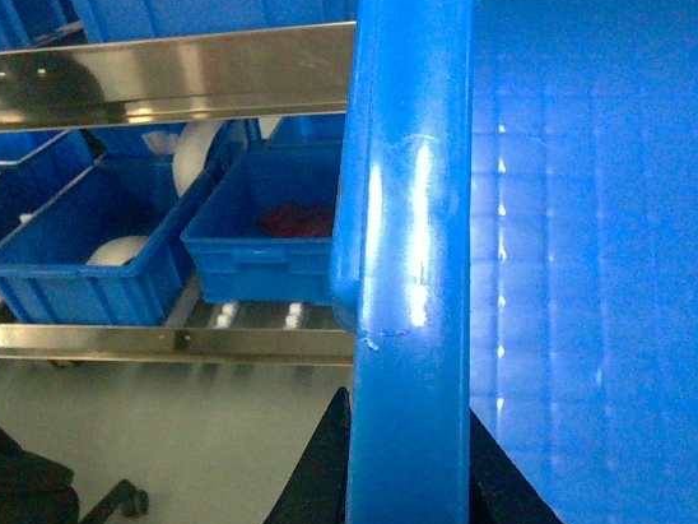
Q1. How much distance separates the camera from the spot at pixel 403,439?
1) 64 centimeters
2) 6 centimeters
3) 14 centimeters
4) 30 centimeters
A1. 2)

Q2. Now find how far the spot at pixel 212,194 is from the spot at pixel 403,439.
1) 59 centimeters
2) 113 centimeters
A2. 2)

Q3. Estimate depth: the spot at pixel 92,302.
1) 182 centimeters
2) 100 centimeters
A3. 2)

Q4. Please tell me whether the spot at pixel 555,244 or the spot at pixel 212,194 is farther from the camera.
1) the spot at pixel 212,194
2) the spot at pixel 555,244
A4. 1)

